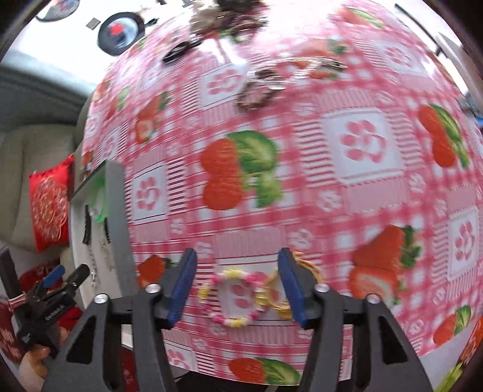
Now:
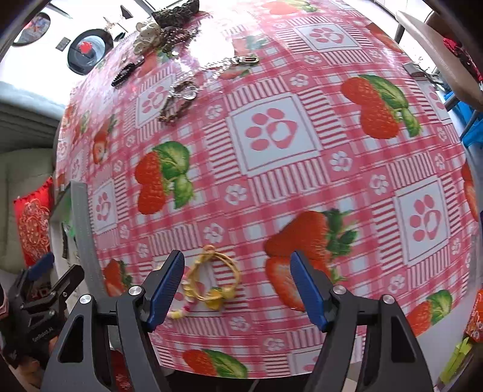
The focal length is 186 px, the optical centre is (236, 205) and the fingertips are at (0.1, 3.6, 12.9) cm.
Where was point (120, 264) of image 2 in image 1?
[166, 262]
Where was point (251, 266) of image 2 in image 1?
[336, 275]
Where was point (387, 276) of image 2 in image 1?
[434, 288]
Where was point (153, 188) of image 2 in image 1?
[226, 180]
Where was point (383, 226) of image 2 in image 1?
[439, 244]
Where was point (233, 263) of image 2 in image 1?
[318, 271]
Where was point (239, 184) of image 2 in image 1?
[333, 190]
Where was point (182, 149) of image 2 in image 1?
[267, 142]
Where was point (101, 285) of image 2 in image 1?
[134, 282]
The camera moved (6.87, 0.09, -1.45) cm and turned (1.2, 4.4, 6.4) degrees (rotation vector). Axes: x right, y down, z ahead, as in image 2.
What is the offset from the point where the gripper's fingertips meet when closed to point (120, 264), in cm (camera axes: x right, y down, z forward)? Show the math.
Match in image 1: (166, 262)
Lens distortion: too large to triangulate
Depth by eye ~ 21.2 cm
Right of the camera ~ -16.2 cm
Down from the camera ~ 8.1 cm
From the fingertips = (right, down, depth) - fingertips = (-16.2, 8.1, 21.2) - (0.1, 3.6, 12.9) = (-16.3, 4.5, 8.3) cm
Is that point where the fingertips would close? no
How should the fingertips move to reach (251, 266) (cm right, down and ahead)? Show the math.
Match in image 1: (336, 275)
Lens distortion: too large to triangulate
Depth by eye ~ 15.7 cm
Right of the camera ~ 1.3 cm
Down from the camera ~ 5.4 cm
From the fingertips = (right, down, depth) - fingertips = (1.3, 5.4, 15.7) - (0.1, 3.6, 12.9) = (1.2, 1.8, 2.8) cm
Is that point where the fingertips would close? no
